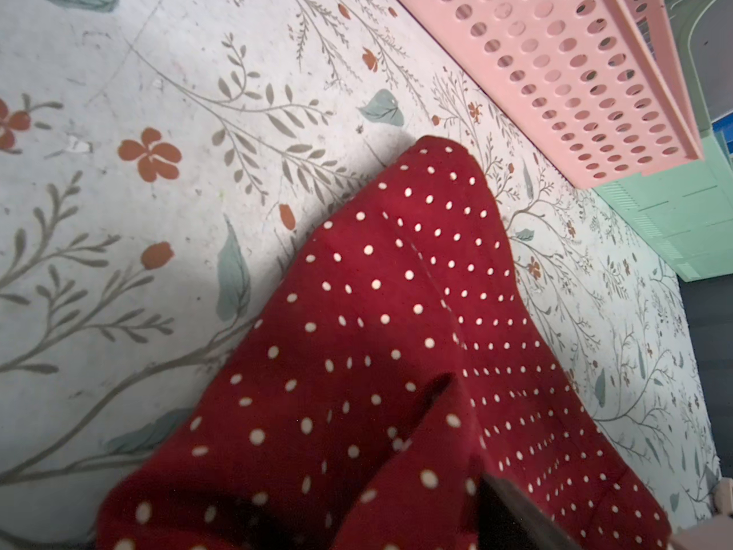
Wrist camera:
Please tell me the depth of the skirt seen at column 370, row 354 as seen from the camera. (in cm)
13.4 cm.
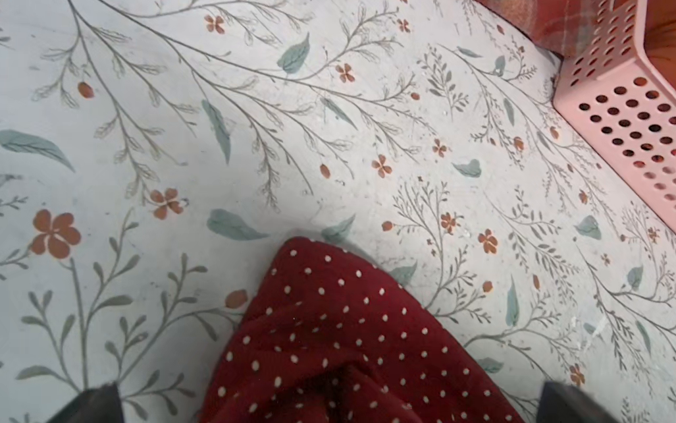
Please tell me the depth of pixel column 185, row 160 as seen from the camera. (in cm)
21.8 cm.
